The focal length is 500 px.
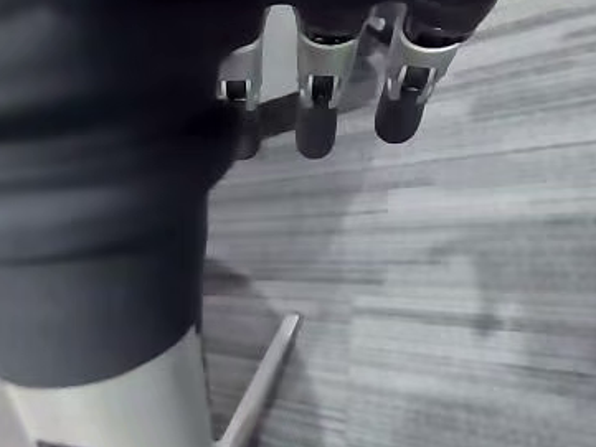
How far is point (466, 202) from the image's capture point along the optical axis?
2.098ft

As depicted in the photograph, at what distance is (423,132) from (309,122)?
0.546 metres

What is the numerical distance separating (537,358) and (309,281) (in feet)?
1.027

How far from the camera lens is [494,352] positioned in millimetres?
587

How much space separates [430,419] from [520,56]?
463mm

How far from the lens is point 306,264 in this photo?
0.753 meters

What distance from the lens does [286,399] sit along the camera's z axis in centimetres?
73.0

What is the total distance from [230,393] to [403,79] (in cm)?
73.6

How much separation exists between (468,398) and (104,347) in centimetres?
61.6

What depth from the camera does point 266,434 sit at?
73.8 cm

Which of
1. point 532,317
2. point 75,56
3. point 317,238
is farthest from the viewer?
point 317,238

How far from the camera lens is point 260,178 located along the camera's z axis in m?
0.834

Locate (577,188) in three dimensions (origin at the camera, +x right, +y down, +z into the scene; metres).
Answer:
(0.310, -0.038, 0.576)

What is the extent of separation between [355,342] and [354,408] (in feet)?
0.285

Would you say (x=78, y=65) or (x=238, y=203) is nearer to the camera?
(x=78, y=65)

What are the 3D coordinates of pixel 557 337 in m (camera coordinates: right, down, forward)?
(0.281, 0.125, 0.556)

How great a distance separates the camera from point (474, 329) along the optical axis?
0.604 m

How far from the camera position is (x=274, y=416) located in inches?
28.98

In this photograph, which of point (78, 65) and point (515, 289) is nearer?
point (78, 65)

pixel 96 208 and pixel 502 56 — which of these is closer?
pixel 96 208

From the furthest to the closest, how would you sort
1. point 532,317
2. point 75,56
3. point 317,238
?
point 317,238, point 532,317, point 75,56

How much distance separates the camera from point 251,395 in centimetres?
71.9

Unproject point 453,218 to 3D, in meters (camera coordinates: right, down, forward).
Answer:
(0.196, -0.006, 0.644)
